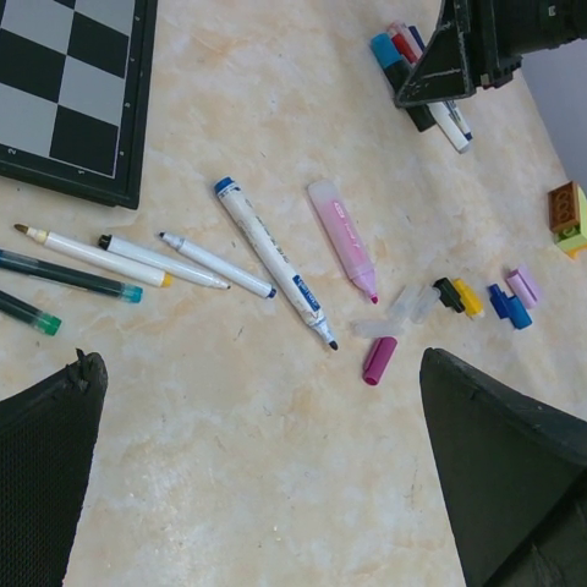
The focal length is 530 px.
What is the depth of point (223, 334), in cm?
32.9
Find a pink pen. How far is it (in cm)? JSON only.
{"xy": [324, 196], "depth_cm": 40.6}
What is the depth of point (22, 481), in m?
0.096
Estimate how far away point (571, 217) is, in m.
0.622
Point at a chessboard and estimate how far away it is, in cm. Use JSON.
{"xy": [0, 84], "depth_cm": 27.6}
